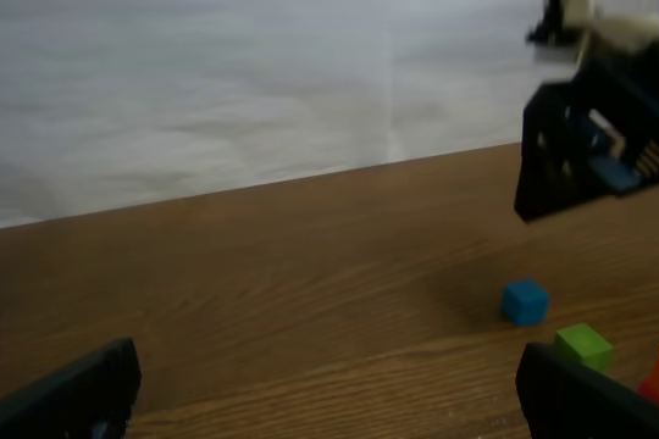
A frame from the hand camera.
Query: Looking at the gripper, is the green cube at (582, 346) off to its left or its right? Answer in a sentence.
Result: Pretty sure it's right.
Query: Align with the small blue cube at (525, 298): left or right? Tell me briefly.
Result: Right for the small blue cube at (525, 298).
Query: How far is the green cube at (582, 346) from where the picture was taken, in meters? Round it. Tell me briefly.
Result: Roughly 0.28 metres.
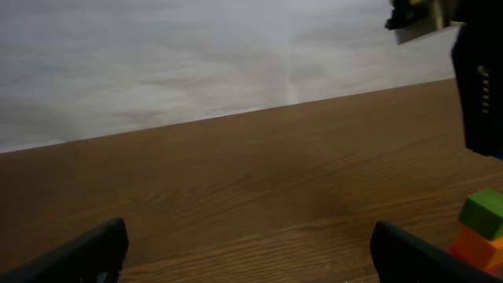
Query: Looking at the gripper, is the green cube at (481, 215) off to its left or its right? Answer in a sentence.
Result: Pretty sure it's right.
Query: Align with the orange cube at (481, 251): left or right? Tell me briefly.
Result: Right for the orange cube at (481, 251).
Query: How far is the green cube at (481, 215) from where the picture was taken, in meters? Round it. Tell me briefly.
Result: Roughly 0.21 metres.
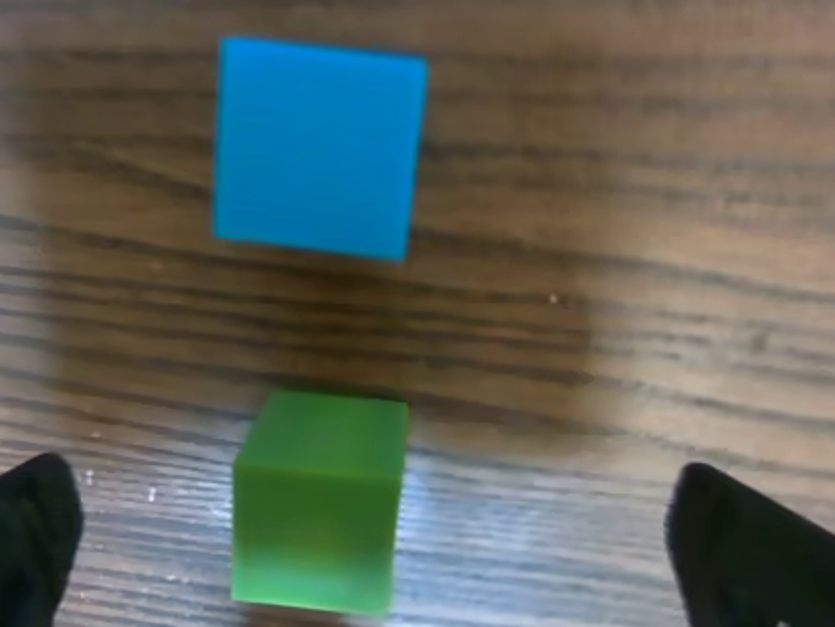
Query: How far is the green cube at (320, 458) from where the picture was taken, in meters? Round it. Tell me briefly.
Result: Roughly 0.10 metres.
